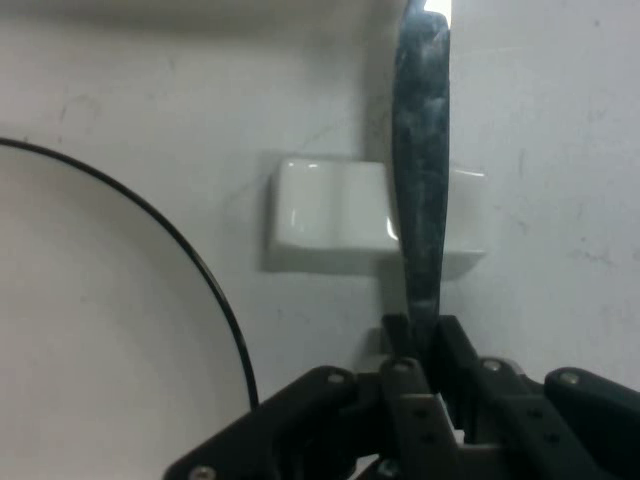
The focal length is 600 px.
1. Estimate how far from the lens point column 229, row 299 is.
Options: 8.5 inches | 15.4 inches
8.5 inches
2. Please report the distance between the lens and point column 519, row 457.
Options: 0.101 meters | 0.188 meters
0.101 meters
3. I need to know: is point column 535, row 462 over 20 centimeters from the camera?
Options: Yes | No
No
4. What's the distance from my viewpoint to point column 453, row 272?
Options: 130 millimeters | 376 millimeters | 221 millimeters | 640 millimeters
221 millimeters
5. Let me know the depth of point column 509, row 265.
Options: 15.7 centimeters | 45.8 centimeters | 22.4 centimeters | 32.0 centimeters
22.4 centimeters
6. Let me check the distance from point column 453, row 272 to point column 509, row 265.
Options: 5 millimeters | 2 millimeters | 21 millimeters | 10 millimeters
21 millimeters
